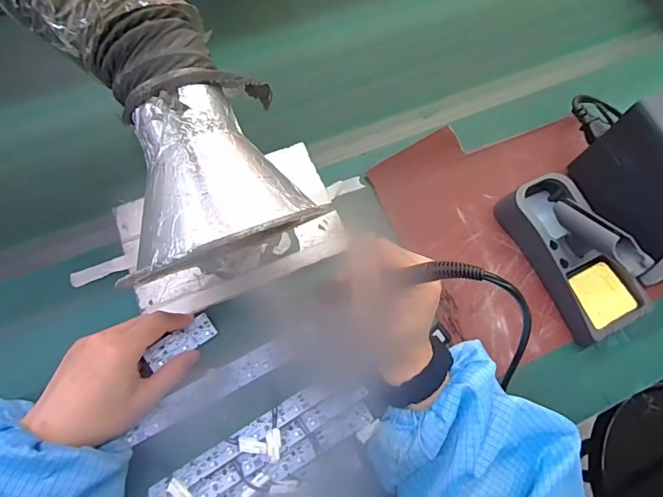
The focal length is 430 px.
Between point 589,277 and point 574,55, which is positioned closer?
point 589,277

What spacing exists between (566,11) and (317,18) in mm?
354

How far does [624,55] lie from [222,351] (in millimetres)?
620

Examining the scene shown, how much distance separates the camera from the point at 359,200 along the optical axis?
47.0 cm

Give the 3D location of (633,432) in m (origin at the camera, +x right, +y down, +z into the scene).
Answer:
(0.479, 0.292, 0.675)

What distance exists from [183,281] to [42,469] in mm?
188

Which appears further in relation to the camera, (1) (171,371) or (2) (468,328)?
(2) (468,328)

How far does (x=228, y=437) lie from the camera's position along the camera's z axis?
1.234 feet

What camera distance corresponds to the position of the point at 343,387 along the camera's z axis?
1.281ft

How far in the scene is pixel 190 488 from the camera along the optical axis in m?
0.35

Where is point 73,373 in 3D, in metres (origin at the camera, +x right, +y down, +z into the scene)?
(-0.204, 0.099, 0.337)

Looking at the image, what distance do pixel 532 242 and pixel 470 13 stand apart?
0.37 meters

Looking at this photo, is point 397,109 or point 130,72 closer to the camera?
point 130,72

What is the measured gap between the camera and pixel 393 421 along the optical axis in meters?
0.35

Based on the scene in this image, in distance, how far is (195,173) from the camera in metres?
0.29

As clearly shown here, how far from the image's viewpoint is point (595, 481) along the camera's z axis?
2.203 feet

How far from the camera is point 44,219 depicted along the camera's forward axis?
494 mm

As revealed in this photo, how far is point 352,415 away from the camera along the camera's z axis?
381mm

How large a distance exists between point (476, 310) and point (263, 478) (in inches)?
10.10

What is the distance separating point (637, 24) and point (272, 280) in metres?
0.62

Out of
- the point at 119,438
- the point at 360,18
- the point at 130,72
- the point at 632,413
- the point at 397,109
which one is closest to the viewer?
the point at 130,72

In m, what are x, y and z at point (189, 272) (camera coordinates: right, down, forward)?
(-0.144, 0.024, 0.433)

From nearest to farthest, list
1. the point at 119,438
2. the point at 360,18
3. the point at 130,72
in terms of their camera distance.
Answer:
the point at 130,72, the point at 119,438, the point at 360,18
